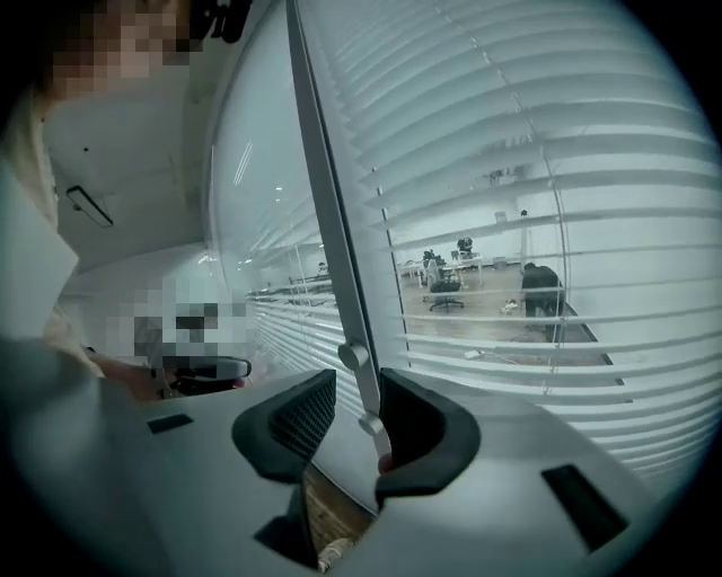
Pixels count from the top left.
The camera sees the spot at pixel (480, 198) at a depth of 10 cm.
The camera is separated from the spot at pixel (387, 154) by 12 cm.
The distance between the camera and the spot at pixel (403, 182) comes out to 12 cm.
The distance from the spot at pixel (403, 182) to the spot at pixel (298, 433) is 18 cm.
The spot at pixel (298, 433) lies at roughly 6 cm from the camera.
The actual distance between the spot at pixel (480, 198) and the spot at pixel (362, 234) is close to 10 cm.
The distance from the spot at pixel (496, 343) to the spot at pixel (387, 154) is 18 cm.
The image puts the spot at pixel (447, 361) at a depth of 14 cm.
